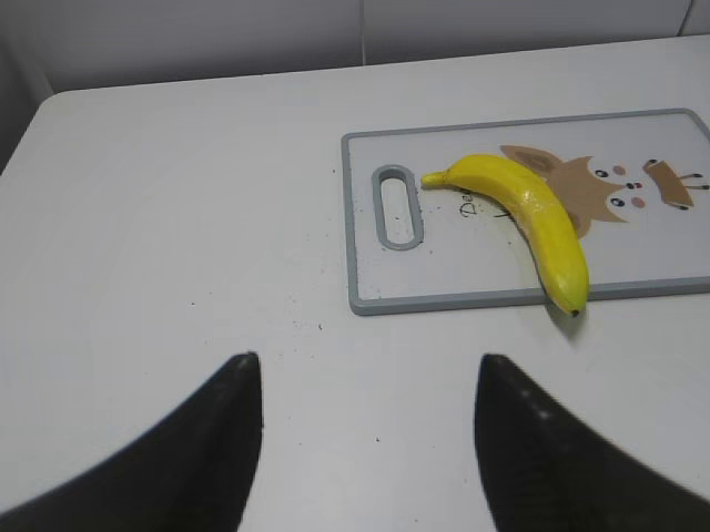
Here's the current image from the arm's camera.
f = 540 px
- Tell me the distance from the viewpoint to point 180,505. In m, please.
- About 0.070 m.
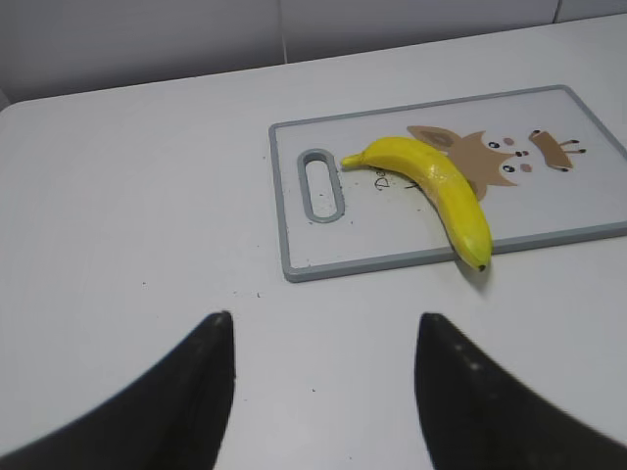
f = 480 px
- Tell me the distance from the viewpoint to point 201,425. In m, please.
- About 0.091 m.
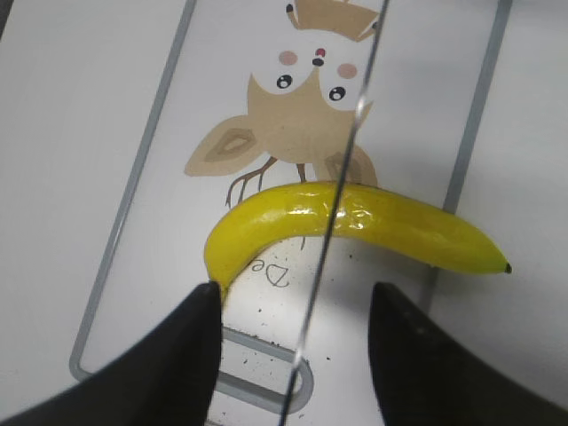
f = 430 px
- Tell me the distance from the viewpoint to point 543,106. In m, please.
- About 0.277 m.
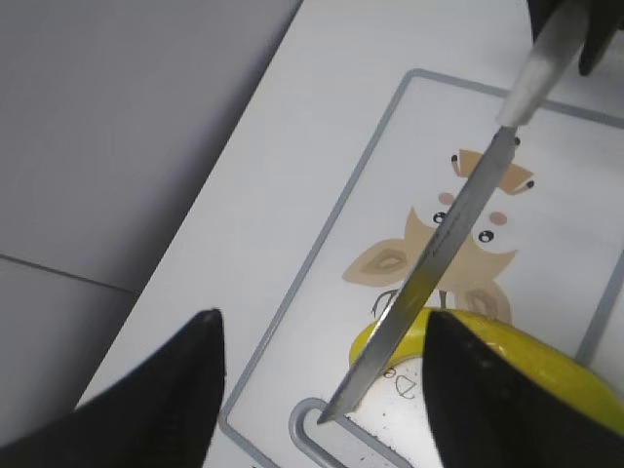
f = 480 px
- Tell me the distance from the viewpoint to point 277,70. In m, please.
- About 0.502 m.
